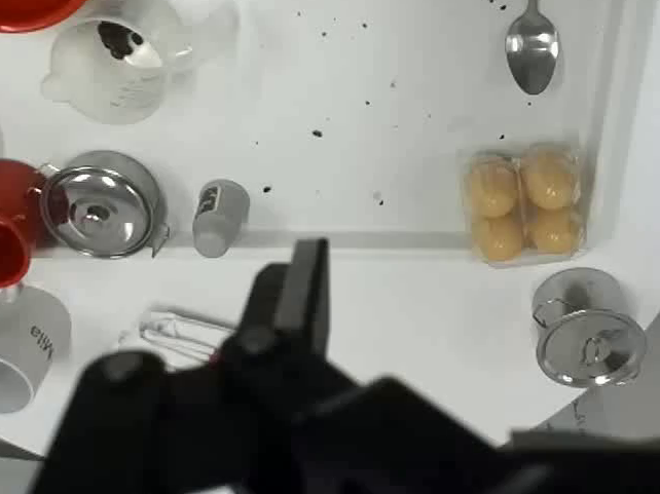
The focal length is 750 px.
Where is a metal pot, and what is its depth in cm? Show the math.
Pixel: (104, 203)
Endpoints: (42, 209), (163, 200)
Size in pixels = sqrt((163 - 42)^2 + (209 - 200)^2) = 121 px
Physical size ≈ 9.9 cm
Distance = focal length * physical size / size in pixels = 750 * 9.9 / 121 = 61.4 cm
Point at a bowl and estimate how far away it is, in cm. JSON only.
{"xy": [7, 10], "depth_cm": 56.0}
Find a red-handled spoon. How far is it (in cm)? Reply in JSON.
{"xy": [534, 36], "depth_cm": 59.7}
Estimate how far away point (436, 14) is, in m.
0.598
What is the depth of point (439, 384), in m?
0.814
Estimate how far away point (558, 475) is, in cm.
9.0
